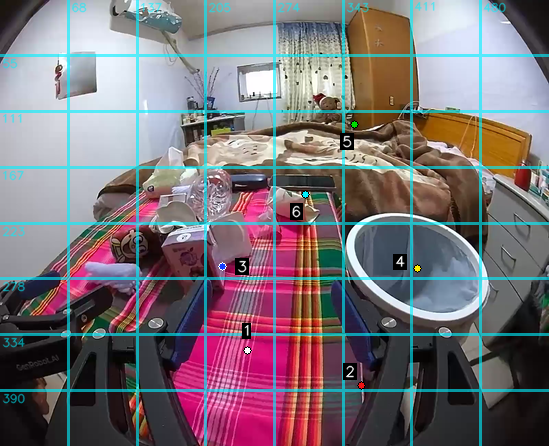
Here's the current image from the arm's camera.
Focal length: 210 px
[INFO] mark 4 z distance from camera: 335 millimetres
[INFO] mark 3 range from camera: 248 millimetres
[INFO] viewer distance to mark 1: 165 millimetres
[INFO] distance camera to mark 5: 2262 millimetres
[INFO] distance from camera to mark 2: 124 millimetres
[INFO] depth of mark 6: 450 millimetres
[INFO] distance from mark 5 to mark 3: 2666 millimetres
